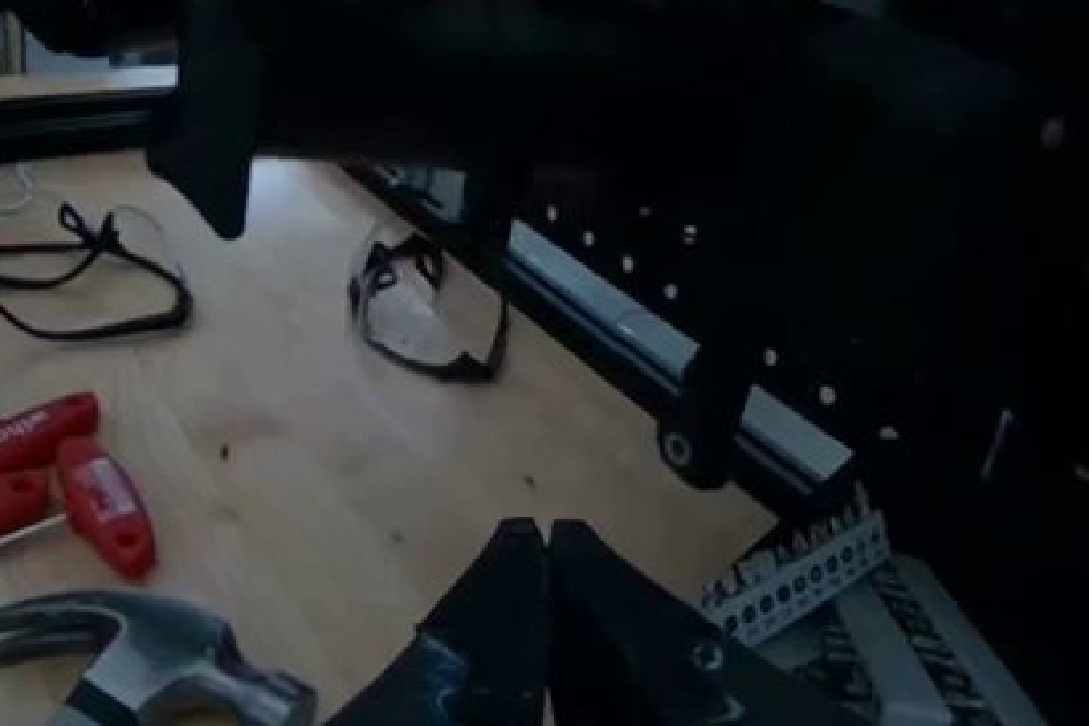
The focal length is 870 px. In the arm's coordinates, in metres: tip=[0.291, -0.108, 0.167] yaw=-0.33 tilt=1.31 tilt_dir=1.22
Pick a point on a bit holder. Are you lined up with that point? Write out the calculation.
Bit holder: pixel (806, 573)
Spot straight below the gripper: below the image
Error right in the image ~ 0.110 m
Error up in the image ~ 0.113 m
Image right, in the arm's axes = (cos(yaw), sin(yaw)) = (cos(-0.33), sin(-0.33)) = (0.946, -0.324)
Image up, in the arm's axes = (-sin(yaw), cos(yaw)) = (0.324, 0.946)
Move = error right * image right + error up * image up = 0.110 * (0.946, -0.324) + 0.113 * (0.324, 0.946) = (0.141, 0.071) m
Target = tip + move = (0.291, -0.108) + (0.141, 0.071) = (0.432, -0.037) m
Distance to move = sqrt(0.141**2 + 0.071**2) = 0.158 m
Lined up (within 0.02 m)? 0.158 >= 0.02, so no
